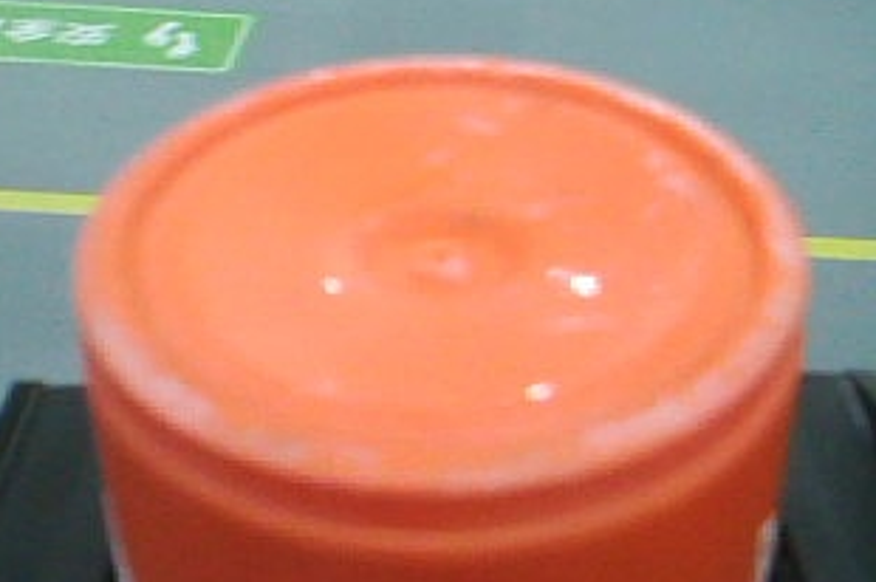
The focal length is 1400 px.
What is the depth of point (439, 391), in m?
0.078
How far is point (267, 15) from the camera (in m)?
2.809
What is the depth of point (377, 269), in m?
0.087
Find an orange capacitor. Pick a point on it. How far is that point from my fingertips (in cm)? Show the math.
Where the fingertips would meet: at (430, 435), depth ≈ 12.0 cm
Orange capacitor: at (442, 278), depth ≈ 8.6 cm
Ahead = object depth − fingertip depth = 8.6 − 12.0 = -3.4 cm
Right of the fingertips ≈ 0.1 cm
Down from the fingertips ≈ -1.8 cm
Distance = √(ahead² + right² + down²) = √((-3.4)² + 0.1² + (-1.8)²) = 3.8 cm
